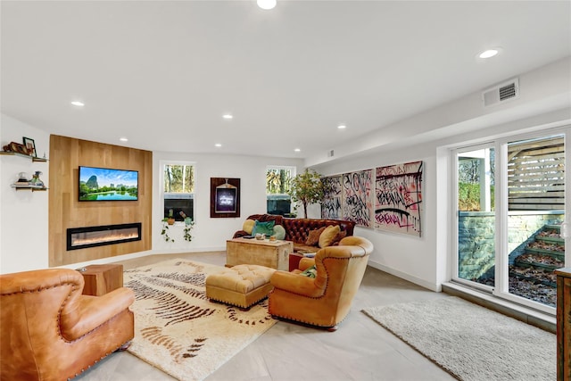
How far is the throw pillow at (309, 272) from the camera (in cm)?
296.4
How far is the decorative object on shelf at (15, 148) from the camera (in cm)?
373.8
